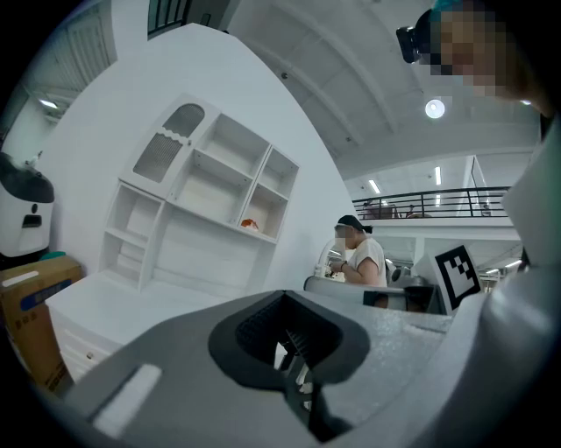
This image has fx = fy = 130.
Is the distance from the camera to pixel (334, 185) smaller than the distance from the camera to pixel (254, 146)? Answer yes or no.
no
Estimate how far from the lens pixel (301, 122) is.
about 1.33 m
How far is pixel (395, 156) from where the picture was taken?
about 3.45 m
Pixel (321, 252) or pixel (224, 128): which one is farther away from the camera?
pixel (321, 252)
